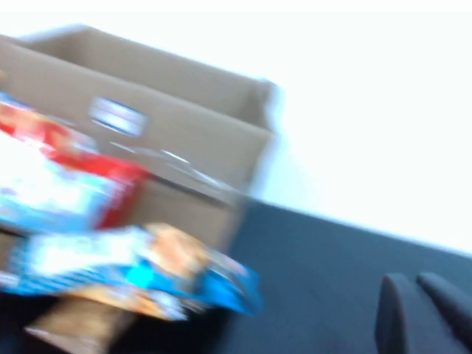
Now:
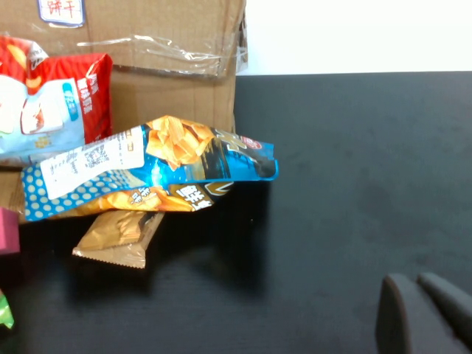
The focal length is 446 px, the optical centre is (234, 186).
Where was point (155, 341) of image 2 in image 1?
out of view
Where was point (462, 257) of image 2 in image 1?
out of view
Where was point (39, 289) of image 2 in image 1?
out of view
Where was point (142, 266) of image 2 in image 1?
out of view
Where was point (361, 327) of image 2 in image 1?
out of view
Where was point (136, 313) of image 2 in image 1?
out of view
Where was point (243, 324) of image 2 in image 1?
out of view
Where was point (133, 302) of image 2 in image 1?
out of view
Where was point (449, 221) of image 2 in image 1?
out of view
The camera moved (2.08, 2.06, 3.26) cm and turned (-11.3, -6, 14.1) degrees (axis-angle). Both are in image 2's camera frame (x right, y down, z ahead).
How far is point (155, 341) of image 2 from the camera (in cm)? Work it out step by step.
Same point in image 1: out of view, so can't triangulate
Depth by eye ≈ 32.0 cm
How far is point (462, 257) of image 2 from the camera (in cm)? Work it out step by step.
Same point in image 1: out of view, so can't triangulate
Depth by eye ≈ 37.3 cm
